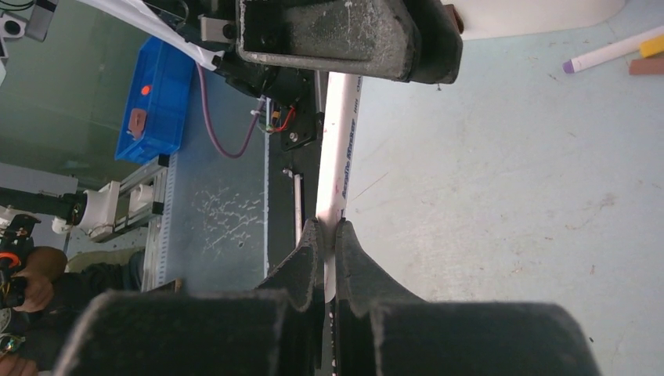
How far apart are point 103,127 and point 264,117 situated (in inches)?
60.72

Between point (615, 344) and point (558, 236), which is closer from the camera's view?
point (615, 344)

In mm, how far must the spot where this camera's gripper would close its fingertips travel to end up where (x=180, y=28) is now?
211

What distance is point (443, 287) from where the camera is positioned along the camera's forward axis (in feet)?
1.10

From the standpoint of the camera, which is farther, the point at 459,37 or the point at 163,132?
the point at 163,132

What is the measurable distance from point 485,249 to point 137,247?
3.014ft

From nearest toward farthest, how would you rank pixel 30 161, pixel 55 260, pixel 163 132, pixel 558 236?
pixel 558 236 → pixel 163 132 → pixel 55 260 → pixel 30 161

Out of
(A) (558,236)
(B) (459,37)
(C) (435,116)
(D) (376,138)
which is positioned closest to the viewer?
(B) (459,37)

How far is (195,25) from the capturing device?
0.803 ft

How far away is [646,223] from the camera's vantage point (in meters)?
0.25

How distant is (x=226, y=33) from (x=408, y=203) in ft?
0.94

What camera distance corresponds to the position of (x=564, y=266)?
275 mm

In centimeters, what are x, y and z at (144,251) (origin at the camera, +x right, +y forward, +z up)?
(-47.6, 83.8, -15.9)

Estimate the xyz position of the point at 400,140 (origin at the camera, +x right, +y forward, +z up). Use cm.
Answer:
(7.9, 40.8, 5.7)

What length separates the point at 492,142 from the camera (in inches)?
13.22

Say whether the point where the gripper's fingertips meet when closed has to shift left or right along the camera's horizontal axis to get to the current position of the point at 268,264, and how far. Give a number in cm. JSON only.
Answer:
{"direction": "left", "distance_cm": 9.9}

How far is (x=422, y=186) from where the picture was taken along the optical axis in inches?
14.78

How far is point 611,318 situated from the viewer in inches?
9.81

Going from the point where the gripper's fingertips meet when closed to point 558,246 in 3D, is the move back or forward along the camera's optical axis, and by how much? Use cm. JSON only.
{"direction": "forward", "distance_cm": 13.1}

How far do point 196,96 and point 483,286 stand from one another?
2.482 ft

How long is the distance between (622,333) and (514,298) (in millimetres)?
73

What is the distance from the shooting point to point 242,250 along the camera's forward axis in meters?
0.56

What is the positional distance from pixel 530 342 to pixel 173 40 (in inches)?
18.24

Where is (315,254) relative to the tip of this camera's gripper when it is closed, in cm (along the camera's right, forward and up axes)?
(-0.4, -4.8, -0.3)

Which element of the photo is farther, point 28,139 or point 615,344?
point 28,139

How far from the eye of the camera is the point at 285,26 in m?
0.13

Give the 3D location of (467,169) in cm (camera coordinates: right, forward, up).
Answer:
(13.6, 34.6, 1.9)
